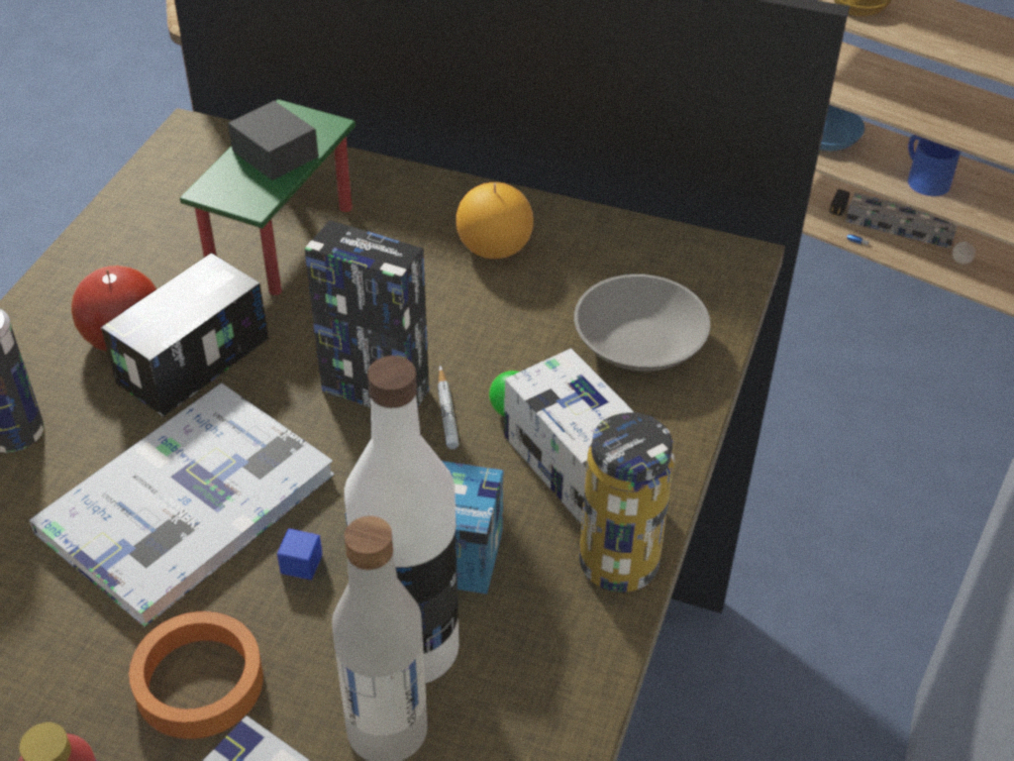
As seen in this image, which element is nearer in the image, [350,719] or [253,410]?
[350,719]

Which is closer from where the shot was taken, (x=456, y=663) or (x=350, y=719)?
(x=350, y=719)

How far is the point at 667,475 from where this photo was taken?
103.3 cm

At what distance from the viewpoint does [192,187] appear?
132.0 centimetres

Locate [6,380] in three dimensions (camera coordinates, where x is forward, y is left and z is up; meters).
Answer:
(1.159, 0.420, 0.000)

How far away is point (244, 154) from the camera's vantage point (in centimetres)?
134.5

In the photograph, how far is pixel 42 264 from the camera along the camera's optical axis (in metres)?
1.396

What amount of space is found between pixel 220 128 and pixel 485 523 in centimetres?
70.4

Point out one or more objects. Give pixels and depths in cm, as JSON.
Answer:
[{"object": "book", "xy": [181, 501], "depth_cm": 115.7}, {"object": "box", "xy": [365, 307], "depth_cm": 117.1}]

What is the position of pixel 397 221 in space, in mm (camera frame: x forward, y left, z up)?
(1450, 115, 167)

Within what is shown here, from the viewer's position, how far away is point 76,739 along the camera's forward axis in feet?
3.050

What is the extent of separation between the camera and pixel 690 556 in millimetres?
1904

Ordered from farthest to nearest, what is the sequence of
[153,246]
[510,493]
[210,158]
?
[210,158] → [153,246] → [510,493]

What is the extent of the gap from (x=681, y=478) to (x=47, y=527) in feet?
1.760

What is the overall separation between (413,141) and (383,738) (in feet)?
2.579

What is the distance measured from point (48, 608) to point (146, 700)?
0.464 ft

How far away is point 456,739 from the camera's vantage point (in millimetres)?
1025

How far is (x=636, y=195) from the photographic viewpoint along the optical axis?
151.3 centimetres
